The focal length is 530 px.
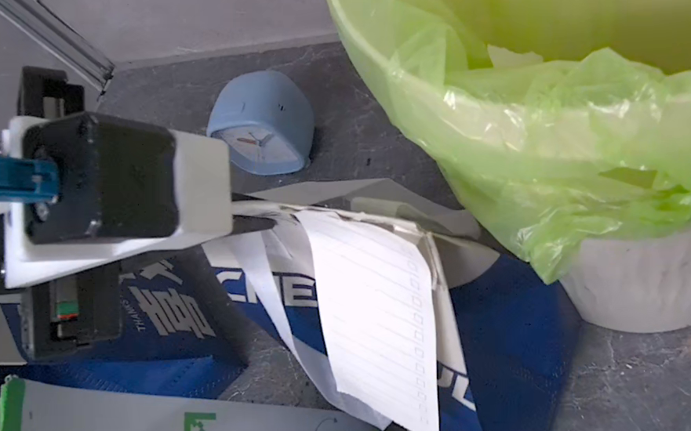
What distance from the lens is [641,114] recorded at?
0.129m

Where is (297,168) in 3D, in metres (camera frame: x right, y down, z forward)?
(-0.046, -0.048, 0.615)

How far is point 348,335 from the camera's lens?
27.6cm

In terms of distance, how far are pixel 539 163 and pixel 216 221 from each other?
11.5 centimetres

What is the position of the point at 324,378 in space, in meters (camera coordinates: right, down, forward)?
(-0.010, 0.096, 0.343)

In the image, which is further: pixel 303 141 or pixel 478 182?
pixel 303 141

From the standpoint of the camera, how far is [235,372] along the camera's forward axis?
1.775ft

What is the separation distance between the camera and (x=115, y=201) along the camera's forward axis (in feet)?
0.555

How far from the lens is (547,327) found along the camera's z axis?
1.162 feet

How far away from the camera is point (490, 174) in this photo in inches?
6.88

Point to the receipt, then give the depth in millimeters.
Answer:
[378,314], 257 millimeters

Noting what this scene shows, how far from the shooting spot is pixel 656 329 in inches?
13.86

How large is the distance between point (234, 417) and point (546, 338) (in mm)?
206

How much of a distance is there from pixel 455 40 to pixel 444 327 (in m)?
0.121

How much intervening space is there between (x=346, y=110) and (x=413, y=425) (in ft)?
1.370

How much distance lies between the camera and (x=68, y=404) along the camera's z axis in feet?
0.843

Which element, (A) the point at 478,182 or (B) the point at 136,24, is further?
(B) the point at 136,24
